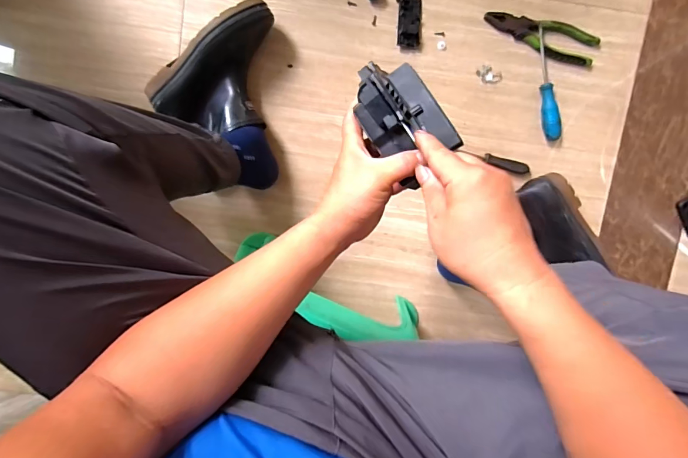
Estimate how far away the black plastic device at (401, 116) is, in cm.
36.3
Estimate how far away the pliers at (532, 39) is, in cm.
65.4
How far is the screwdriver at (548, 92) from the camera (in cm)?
66.0
